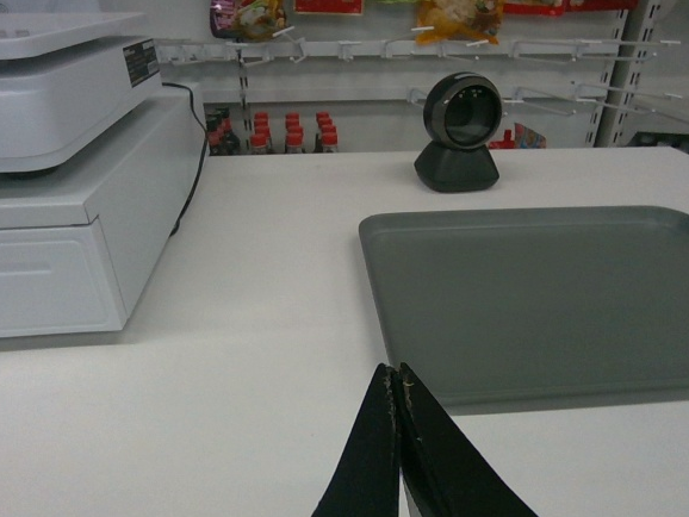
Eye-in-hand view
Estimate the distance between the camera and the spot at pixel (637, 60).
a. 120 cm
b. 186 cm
a.
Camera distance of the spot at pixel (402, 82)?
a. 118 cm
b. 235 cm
a.
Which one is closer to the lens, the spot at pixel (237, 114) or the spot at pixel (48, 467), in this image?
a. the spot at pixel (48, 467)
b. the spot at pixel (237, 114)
a.
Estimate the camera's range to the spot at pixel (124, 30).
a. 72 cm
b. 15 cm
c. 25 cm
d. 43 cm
d.
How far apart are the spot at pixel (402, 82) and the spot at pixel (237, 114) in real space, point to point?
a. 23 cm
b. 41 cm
b.
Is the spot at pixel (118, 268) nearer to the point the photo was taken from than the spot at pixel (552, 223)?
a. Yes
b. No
a.
